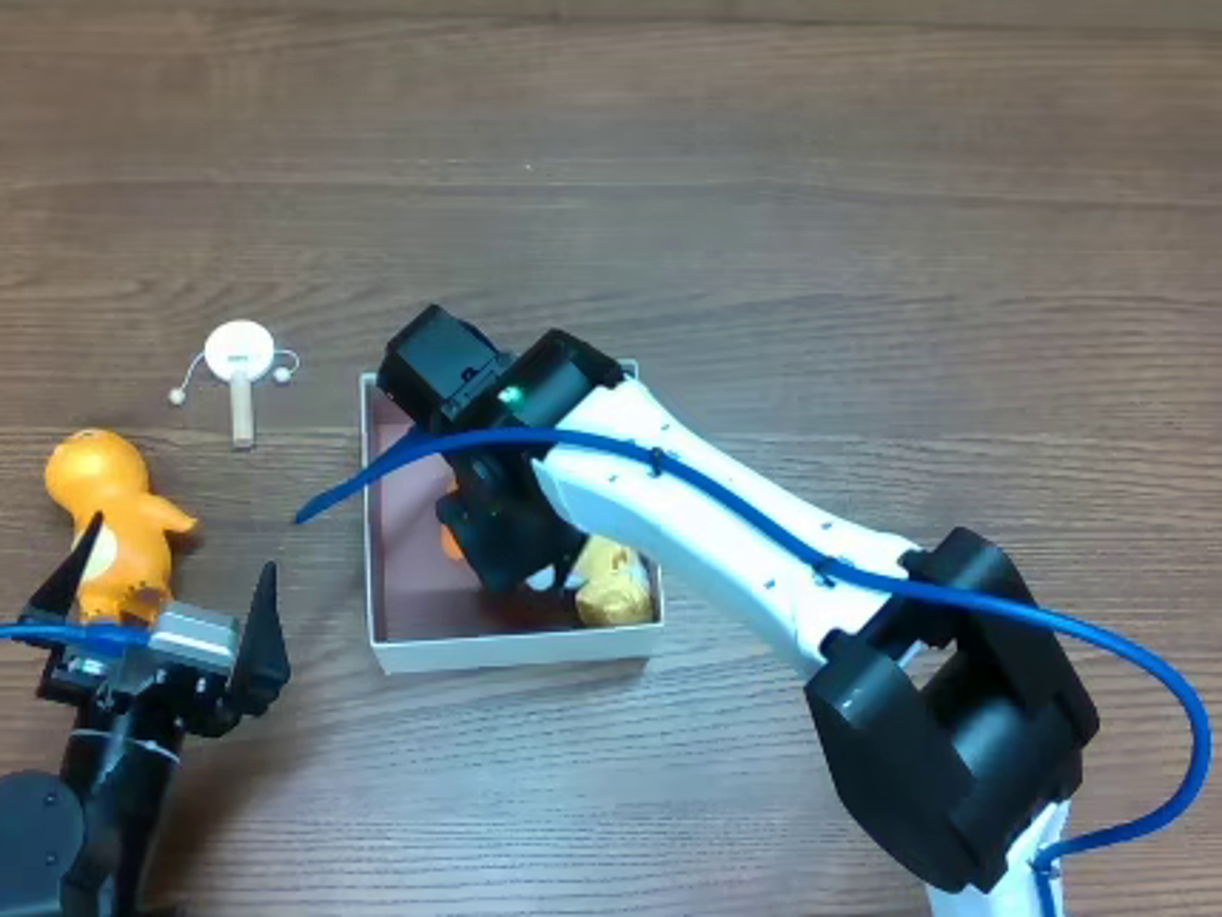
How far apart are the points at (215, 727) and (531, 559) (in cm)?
20.3
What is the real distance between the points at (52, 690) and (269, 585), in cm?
12.8
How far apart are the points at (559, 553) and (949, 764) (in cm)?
33.8
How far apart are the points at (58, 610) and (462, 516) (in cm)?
23.3
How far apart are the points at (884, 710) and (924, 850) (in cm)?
7.7
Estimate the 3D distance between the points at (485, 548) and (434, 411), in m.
0.115
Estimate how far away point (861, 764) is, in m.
0.487
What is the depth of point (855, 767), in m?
0.495
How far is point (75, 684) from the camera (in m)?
0.671
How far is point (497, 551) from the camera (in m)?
0.777
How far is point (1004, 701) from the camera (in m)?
0.510
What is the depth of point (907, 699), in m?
0.469
